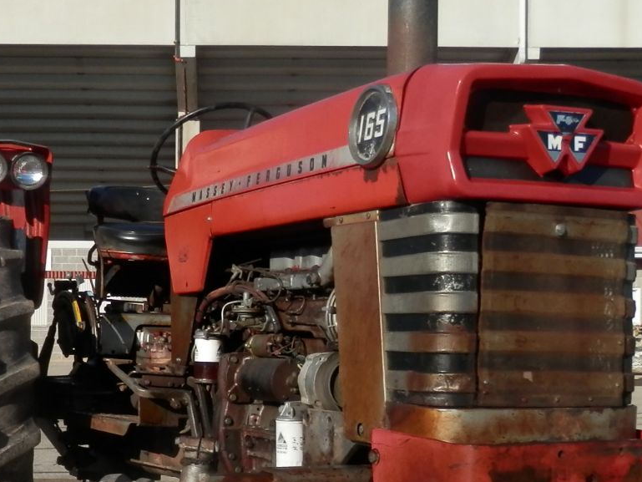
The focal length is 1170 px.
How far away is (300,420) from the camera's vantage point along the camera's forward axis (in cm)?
304

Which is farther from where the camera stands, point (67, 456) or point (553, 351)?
point (67, 456)

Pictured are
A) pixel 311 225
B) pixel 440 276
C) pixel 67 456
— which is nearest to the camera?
pixel 440 276

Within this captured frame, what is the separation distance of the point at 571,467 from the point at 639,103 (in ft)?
3.04

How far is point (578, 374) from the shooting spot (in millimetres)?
2759

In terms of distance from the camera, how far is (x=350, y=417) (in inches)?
113

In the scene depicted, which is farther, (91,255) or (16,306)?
(91,255)

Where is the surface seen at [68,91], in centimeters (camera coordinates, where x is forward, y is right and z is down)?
(2280, -493, -291)

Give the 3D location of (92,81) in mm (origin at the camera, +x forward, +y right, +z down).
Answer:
(22500, -4393, -3051)

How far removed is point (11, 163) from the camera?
450 centimetres

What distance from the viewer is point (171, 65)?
72.3 ft

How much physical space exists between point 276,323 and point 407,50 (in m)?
0.86

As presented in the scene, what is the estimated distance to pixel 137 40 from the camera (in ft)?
69.5

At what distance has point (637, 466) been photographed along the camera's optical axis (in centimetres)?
264

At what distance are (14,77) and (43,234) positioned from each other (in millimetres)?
18752

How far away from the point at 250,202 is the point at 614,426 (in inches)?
47.7

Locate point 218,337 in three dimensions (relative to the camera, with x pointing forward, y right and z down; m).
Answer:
(3.52, -0.31, 0.29)

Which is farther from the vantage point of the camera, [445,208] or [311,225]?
[311,225]

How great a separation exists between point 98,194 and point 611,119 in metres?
2.43

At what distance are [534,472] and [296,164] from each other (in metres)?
1.09

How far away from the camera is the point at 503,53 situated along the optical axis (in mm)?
22376

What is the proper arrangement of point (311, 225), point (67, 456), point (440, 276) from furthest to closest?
point (67, 456) > point (311, 225) > point (440, 276)

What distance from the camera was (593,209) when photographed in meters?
2.84
